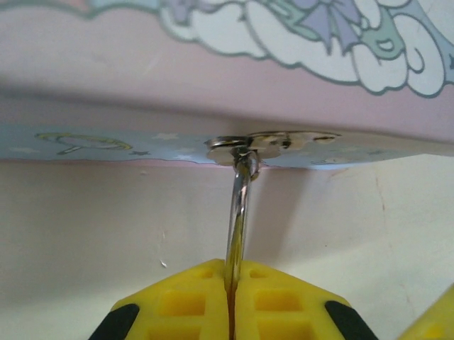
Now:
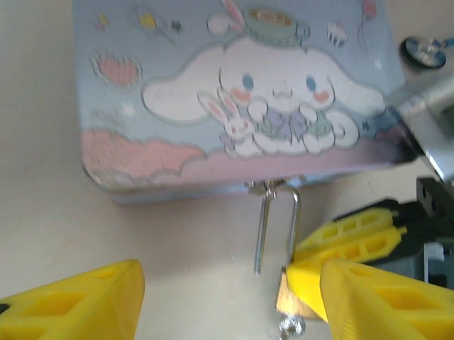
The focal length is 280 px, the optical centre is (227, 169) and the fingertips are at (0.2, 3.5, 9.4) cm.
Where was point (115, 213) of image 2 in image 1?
out of view
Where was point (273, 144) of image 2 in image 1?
[291, 40]
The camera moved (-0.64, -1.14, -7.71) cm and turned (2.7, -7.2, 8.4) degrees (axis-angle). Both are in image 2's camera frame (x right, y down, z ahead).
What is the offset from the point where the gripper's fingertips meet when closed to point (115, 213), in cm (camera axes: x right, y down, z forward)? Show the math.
In image 1: out of view, so can't triangulate
Depth by eye ~ 16.9 cm
Right of the camera = (x - centre x) * depth / focal length = (115 - 227) * 16.9 / 280 = -6.8 cm
Down from the camera = (y - centre y) * depth / focal length = (213 - 169) * 16.9 / 280 = 2.7 cm
From the fingertips = (right, down, depth) - fingertips = (-6.8, 2.7, 16.9) - (0.2, 3.5, 9.4) = (-7.0, -0.8, 7.5) cm
Is that point where the fingertips would close? no
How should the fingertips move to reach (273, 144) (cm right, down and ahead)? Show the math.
In image 1: (291, 40)
Lens distortion: small
Without the rotation = (291, 40) rotated by (-2.7, 7.2, -8.4) degrees = (308, 41)
Shift in y = 41 - 144 = -103 px
Pixels from centre = 41 - 169 = -128 px
Depth = (focal length * move down - pixels from centre * move ahead) / shift = (280 * (-1.14) - (-128) * (-7.71)) / (-103) = (-319.2 - 986.88) / (-103) = -1306.08 / (-103) = 12.7 cm
Right of the camera = (x - centre x) * depth / focal length = (273 - 227) * 12.7 / 280 = 2.1 cm
Down from the camera = (y - centre y) * depth / focal length = (144 - 169) * 12.7 / 280 = -1.1 cm
From the fingertips = (right, down, depth) - fingertips = (2.1, -1.1, 12.7) - (0.2, 3.5, 9.4) = (1.9, -4.6, 3.3) cm
Is that point where the fingertips would close? no
